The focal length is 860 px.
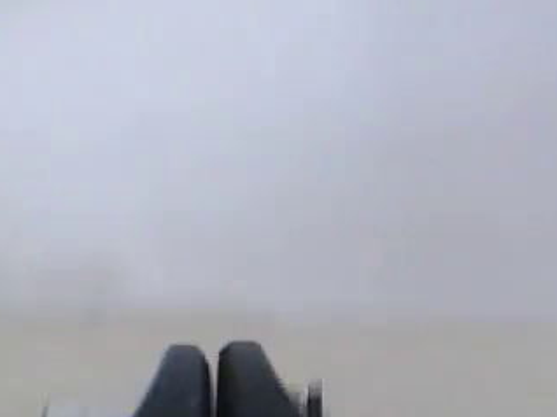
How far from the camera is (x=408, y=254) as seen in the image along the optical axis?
2.248ft

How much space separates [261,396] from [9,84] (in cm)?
55.9

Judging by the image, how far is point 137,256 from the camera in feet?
2.306

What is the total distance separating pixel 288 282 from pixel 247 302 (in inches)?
1.43

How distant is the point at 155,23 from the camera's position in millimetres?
578

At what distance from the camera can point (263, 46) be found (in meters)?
0.585

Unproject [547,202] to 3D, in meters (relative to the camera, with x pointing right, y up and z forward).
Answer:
(0.195, 0.005, 0.649)

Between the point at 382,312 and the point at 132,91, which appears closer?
the point at 132,91

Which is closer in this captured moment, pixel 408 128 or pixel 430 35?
pixel 430 35

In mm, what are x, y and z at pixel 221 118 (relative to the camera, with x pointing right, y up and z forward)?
(-41, 65, 621)

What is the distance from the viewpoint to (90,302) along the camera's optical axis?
720 millimetres

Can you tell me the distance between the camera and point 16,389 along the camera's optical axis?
25.35 inches

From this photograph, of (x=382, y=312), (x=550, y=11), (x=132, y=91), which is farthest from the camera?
(x=382, y=312)

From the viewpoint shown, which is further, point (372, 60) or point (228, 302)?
point (228, 302)

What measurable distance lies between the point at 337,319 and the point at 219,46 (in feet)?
0.780

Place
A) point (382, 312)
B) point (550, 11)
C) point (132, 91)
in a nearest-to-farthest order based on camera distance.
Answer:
point (550, 11) → point (132, 91) → point (382, 312)

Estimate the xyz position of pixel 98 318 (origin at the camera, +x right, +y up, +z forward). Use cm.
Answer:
(-14.7, -9.0, 70.2)

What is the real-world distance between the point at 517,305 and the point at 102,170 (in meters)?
0.338

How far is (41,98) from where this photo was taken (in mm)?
619

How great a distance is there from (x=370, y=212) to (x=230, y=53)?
6.62 inches

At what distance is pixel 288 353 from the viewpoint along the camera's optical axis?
0.660m

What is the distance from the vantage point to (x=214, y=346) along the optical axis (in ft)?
2.192

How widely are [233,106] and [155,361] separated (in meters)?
0.205
